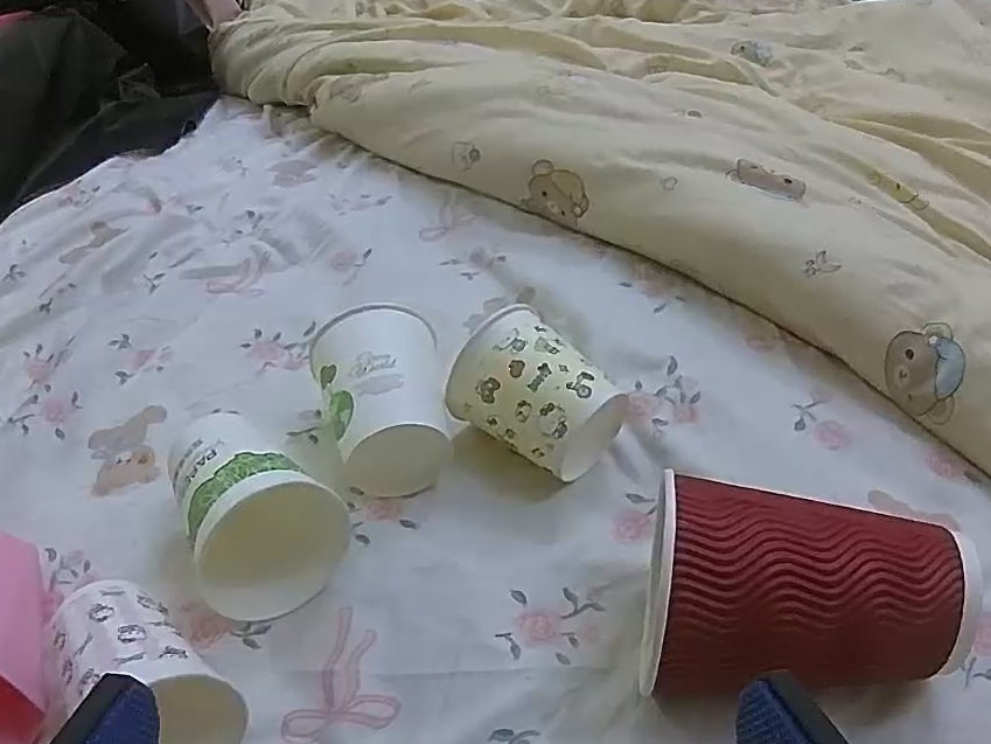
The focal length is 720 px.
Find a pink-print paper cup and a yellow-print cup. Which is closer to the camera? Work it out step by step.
Pink-print paper cup: pixel (200, 718), depth ≈ 25.3 cm
Yellow-print cup: pixel (535, 390), depth ≈ 33.4 cm
Compare the depths: 25.3 < 33.4
Answer: pink-print paper cup
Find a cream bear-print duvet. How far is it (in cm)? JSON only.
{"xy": [883, 144], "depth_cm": 47.7}
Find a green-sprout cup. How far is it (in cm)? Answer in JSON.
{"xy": [377, 394], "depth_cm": 33.8}
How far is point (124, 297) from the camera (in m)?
0.507
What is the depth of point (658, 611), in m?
0.236
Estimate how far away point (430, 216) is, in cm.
55.5
